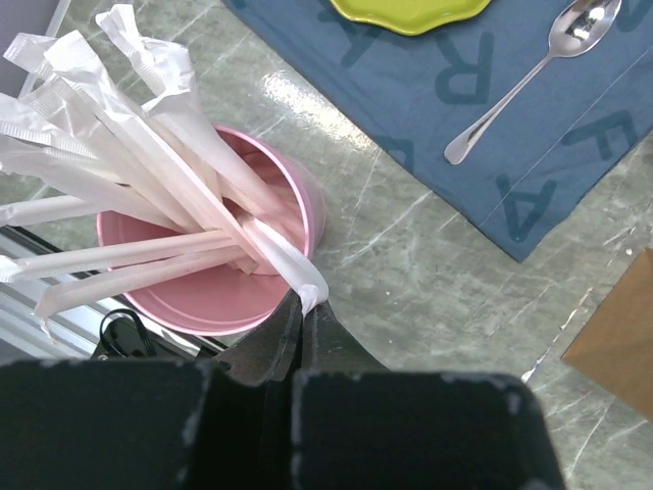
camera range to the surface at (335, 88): 32 cm.
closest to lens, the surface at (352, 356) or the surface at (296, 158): The surface at (352, 356).
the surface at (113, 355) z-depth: 36 cm.
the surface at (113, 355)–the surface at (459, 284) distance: 32 cm.
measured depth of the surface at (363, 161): 34 cm.
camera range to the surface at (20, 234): 36 cm.
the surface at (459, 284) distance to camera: 35 cm.
